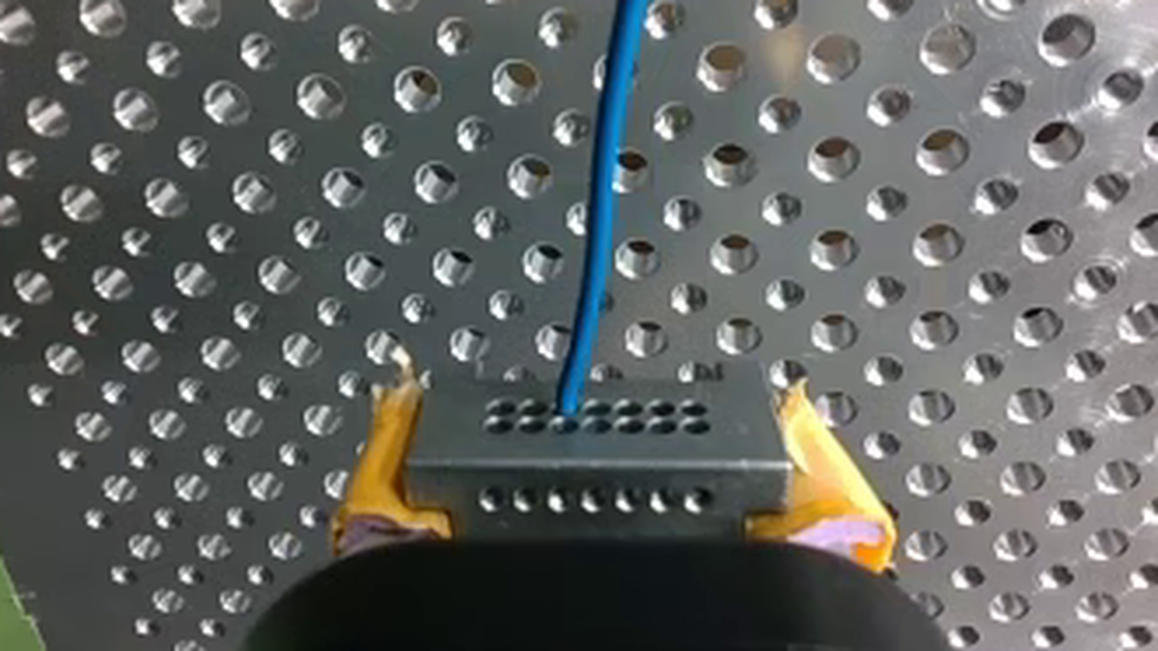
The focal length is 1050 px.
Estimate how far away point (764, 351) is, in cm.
22.9
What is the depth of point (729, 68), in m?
0.202
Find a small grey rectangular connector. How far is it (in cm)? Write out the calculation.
Location: (662, 467)
Edge pixels: (406, 463), (784, 454)
Apparent size = sqrt((784 - 406)^2 + (463 - 454)^2) = 378 px
Real size ≈ 4.1 cm
Depth = focal length * real size / apparent size = 1050 * 4.1 / 378 = 11.4 cm
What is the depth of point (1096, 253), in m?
0.208
